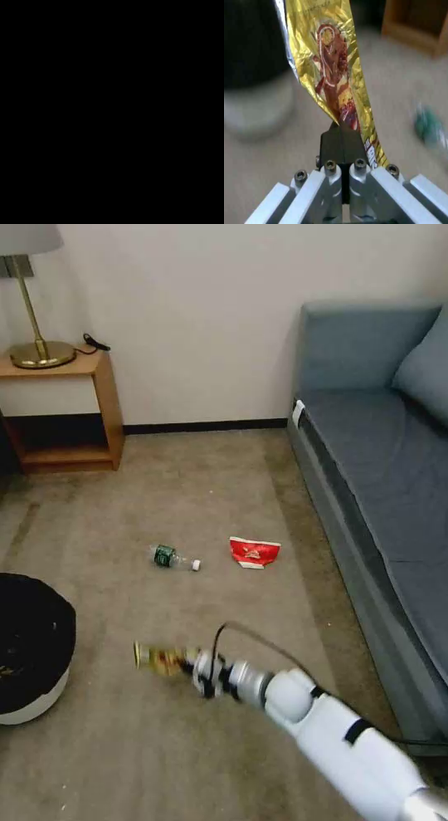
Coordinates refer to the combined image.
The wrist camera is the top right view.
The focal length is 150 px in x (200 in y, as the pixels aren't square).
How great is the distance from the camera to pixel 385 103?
1.754 feet

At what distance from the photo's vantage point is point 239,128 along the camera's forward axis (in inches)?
14.10

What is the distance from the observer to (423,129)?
0.44 metres

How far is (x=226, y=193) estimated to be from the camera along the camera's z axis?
0.26 metres

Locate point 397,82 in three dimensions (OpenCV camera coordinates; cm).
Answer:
(25.3, -9.3, 65.2)

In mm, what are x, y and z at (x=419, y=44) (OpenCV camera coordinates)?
(513, -313, 968)

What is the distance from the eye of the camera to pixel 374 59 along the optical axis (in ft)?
2.59

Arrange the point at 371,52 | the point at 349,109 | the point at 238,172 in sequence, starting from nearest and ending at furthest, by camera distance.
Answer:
the point at 349,109 < the point at 238,172 < the point at 371,52

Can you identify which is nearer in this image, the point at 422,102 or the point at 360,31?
the point at 422,102

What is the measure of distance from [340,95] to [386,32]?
3.685ft

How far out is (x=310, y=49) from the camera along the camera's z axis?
0.455 ft

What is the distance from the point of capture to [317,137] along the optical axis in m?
0.38

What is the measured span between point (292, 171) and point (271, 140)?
0.09m

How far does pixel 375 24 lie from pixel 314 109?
41.81 inches

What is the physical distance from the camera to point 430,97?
0.61m

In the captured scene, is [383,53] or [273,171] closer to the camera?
[273,171]

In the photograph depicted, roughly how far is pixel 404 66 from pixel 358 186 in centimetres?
78.8
